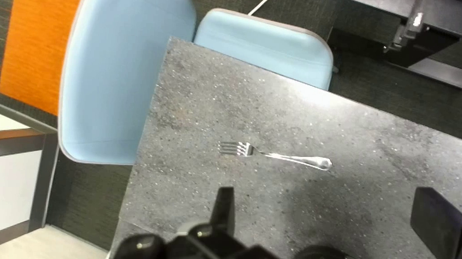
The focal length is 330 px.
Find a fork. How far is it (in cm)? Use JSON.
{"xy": [238, 149], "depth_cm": 61.4}
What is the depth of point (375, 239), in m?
0.579
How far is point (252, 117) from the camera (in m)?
0.600
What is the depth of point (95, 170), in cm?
184.0
